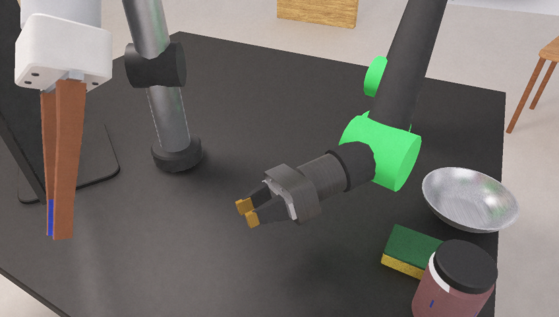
Question: Please tell me the depth of the jar @ (455, 281) as seen from the camera.
Answer: 35.2 cm.

Question: Seen from the camera, which is farther off, the monitor @ (28, 124) or the bowl @ (470, 200)?
Answer: The bowl.

Question: closer to camera: the spot at pixel (457, 256) or the spot at pixel (9, 16)?
Answer: The spot at pixel (457, 256).

Question: Depth estimate for the spot at pixel (445, 216), please.
Answer: 51.7 cm.

Question: Say the depth of the spot at pixel (387, 121).
Answer: 47.7 cm.

Question: Which one is less deep in the scene, the spot at pixel (180, 166) or the spot at pixel (360, 70)?
Answer: The spot at pixel (180, 166).

Question: I need the actual distance from the bowl @ (470, 200) to the jar @ (455, 281), not the on-screen one.
Answer: 28.7 cm.

Question: Estimate depth: the spot at pixel (459, 96).
Answer: 89.4 cm.

